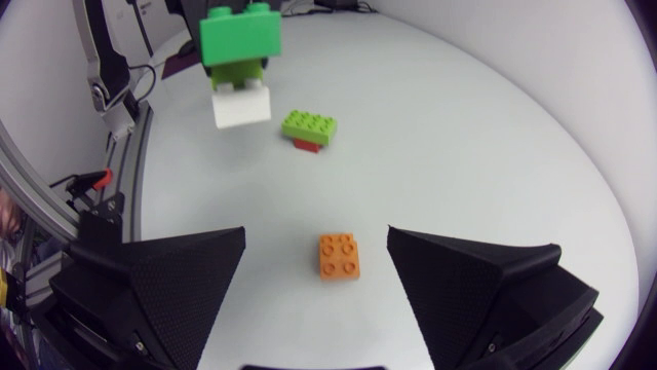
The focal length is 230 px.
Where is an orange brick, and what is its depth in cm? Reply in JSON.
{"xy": [339, 256], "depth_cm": 18.0}
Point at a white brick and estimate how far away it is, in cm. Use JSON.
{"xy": [243, 106], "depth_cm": 11.6}
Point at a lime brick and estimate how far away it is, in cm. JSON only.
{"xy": [310, 122], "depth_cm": 28.1}
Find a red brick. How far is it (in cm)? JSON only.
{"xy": [306, 146], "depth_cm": 30.4}
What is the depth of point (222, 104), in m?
0.112
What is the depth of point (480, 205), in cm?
23.9
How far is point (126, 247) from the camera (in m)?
0.048
